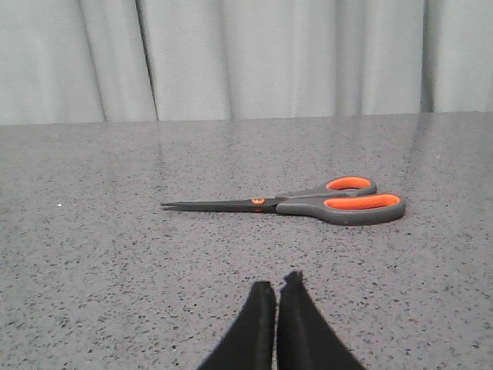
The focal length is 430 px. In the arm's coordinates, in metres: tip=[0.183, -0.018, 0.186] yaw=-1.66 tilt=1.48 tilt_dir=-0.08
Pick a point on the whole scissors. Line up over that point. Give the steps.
Whole scissors: pixel (299, 202)
Going straight down, the gripper lands: below the image
Gap right in the image ≈ 0.019 m
Gap up in the image ≈ 0.221 m
Image right, in the arm's axes = (cos(yaw), sin(yaw)) = (cos(-1.66), sin(-1.66)) = (-0.089, -0.996)
Image up, in the arm's axes = (-sin(yaw), cos(yaw)) = (0.996, -0.089)
Move = gap right × image right + gap up × image up = 0.019 × (-0.089, -0.996) + 0.221 × (0.996, -0.089) = (0.218, -0.039) m
Goal = tip + move = (0.183, -0.018) + (0.218, -0.039) = (0.401, -0.057) m
Distance to move = √(0.218² + (-0.039)²) = 0.221 m
Already lined up (within 0.02 m)? 0.221 ≥ 0.02, so no
